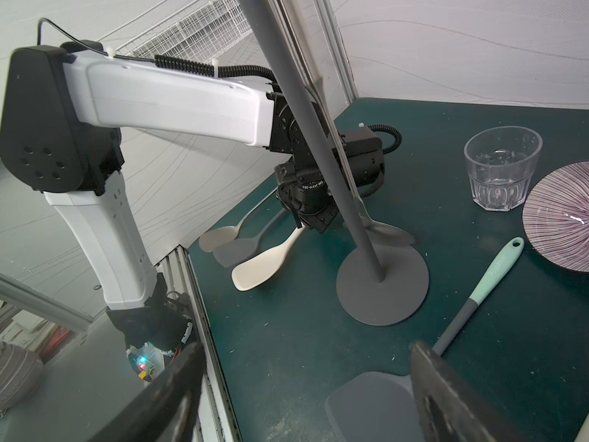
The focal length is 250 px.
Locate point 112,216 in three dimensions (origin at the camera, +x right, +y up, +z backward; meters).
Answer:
(-0.222, 0.005, -0.312)

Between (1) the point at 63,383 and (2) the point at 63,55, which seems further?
(1) the point at 63,383

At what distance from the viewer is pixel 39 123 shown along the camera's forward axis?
0.776 ft

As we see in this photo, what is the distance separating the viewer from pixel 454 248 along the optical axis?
0.365 meters

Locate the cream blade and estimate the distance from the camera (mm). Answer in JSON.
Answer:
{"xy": [254, 269], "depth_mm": 498}

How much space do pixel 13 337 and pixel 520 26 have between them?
143.8 cm

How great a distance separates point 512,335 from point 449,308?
65mm

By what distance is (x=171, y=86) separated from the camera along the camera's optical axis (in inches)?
9.49

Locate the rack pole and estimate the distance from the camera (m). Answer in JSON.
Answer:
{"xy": [323, 153], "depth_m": 0.235}

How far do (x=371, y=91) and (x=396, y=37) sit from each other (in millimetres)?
189

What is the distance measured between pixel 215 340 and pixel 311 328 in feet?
0.629

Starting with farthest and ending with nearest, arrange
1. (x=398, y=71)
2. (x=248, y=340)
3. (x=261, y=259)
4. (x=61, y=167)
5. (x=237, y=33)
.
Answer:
1. (x=398, y=71)
2. (x=237, y=33)
3. (x=261, y=259)
4. (x=248, y=340)
5. (x=61, y=167)

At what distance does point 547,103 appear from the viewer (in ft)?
1.518

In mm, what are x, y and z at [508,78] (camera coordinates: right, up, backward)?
(439, 272, -486)

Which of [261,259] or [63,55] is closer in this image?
[63,55]

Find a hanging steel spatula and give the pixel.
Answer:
(389, 231)

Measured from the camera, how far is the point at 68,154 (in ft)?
0.829

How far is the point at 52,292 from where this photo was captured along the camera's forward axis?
64.8cm

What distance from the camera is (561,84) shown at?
42.9cm

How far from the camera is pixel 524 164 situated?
0.302m
